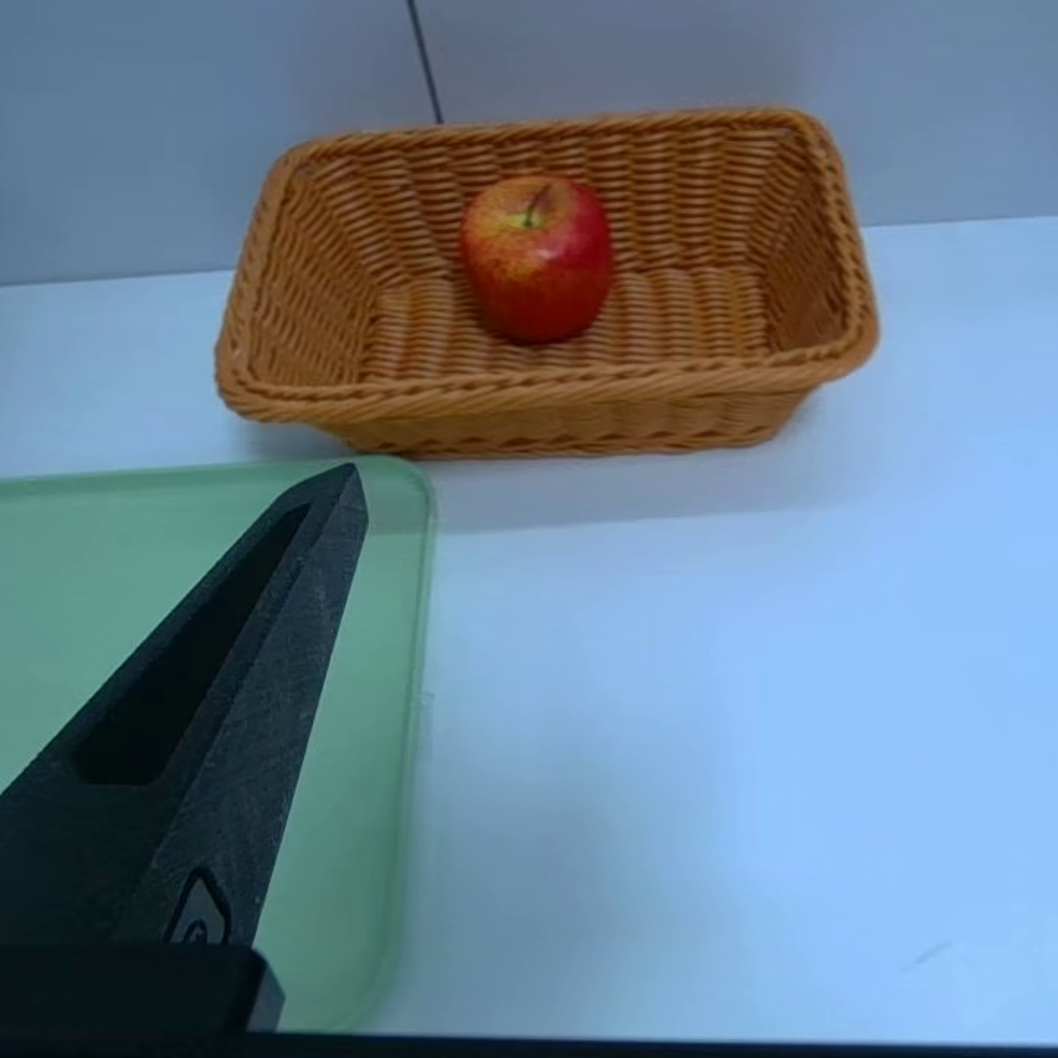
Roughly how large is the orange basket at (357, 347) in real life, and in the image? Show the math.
Real span ~ 29.2 cm
Opposite edges: (226, 311), (865, 269)
Span in pixels = sqrt((865 - 226)**2 + (311 - 269)**2) = 640 px
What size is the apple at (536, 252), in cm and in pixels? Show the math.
Real span ~ 8.1 cm
Opposite edges: (536, 177), (536, 341)
Span in pixels = 341 - 177 = 164 px
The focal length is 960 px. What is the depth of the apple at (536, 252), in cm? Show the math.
Distance = focal length * real span / span in pixels = 960 * 8.1 / 164 = 47.4 cm
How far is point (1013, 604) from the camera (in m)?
0.43
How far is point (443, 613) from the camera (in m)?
0.44
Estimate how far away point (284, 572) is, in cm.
9.8
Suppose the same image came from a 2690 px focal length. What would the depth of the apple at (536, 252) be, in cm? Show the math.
Distance = focal length * real span / span in pixels = 2690 * 8.1 / 164 = 132.9 cm
